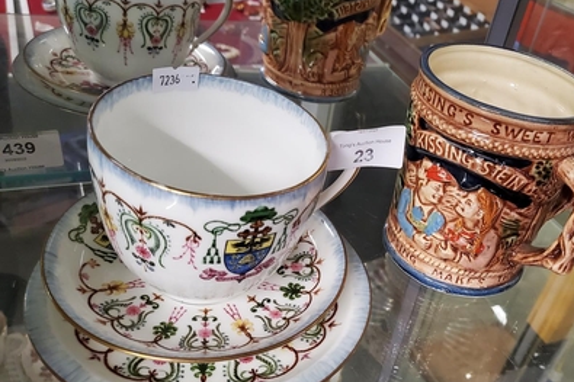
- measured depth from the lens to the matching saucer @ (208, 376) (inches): 17.0
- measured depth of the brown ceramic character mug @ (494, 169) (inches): 18.7
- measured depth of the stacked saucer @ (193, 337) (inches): 17.4
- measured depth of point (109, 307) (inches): 17.3
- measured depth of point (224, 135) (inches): 20.1
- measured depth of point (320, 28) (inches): 24.6
